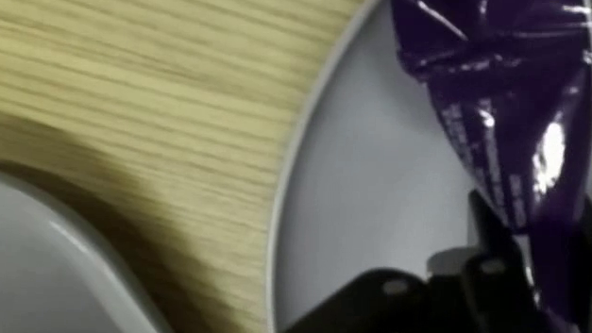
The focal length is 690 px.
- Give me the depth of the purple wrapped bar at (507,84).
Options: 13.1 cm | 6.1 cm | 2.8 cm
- 13.1 cm
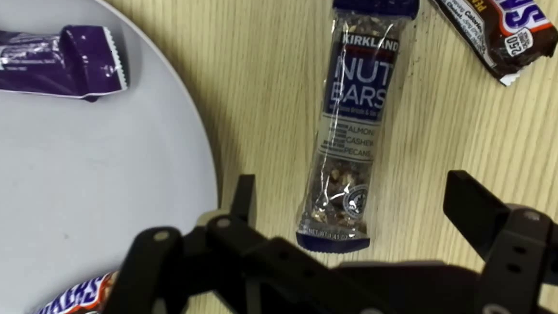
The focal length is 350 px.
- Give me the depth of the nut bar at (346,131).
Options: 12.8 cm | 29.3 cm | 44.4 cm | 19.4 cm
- 19.4 cm
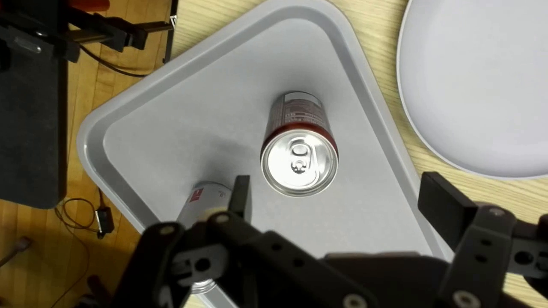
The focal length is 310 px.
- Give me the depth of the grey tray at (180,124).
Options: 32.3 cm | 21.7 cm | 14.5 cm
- 32.3 cm
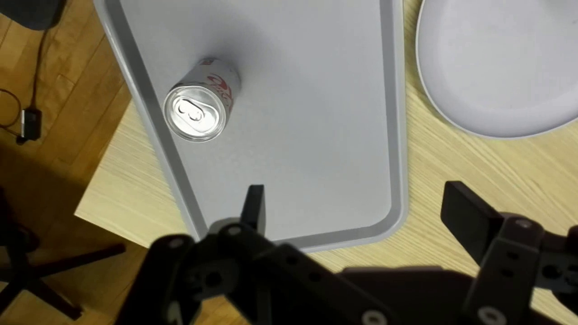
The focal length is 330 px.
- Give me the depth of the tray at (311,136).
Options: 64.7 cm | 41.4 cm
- 41.4 cm
